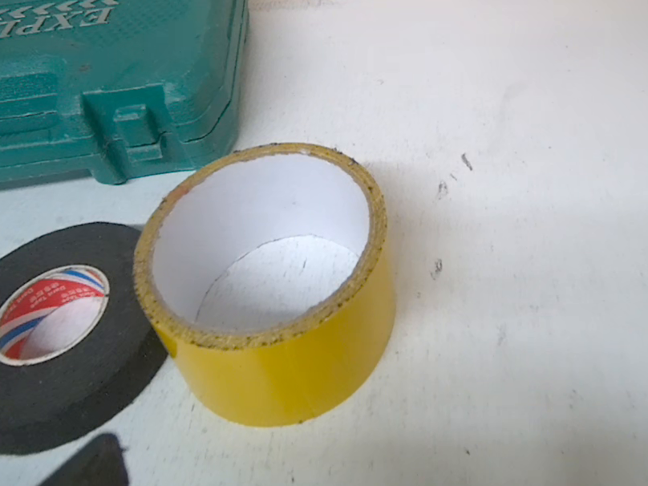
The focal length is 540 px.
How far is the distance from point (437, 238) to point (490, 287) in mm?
34

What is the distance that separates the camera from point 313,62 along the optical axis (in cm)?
36.9

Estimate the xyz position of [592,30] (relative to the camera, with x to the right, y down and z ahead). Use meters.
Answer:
(0.197, -0.144, 0.358)

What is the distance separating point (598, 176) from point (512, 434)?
142mm

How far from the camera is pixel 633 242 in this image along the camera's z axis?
239mm

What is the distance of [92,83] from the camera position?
278 mm

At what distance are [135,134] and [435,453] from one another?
0.20 m

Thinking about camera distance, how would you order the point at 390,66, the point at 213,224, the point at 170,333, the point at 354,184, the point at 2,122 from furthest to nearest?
the point at 390,66 > the point at 2,122 > the point at 213,224 > the point at 354,184 > the point at 170,333

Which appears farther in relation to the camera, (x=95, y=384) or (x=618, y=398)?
(x=95, y=384)

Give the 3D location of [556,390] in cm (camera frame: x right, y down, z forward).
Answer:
(8.9, 5.1, 20.4)

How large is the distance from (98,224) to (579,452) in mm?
222

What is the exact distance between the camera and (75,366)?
223 millimetres

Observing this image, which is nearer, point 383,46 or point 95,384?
point 95,384

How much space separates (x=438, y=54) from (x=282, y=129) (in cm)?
12.5

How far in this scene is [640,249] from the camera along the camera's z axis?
236mm

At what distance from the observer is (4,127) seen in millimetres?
313

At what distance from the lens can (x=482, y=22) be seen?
38.5 cm

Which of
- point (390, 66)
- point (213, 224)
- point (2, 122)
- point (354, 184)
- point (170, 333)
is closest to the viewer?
point (170, 333)

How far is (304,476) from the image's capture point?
0.658ft

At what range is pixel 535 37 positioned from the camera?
363mm

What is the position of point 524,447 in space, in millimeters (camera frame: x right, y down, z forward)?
(71, 65, 193)

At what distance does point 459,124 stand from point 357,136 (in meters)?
0.06

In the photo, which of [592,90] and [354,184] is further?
[592,90]
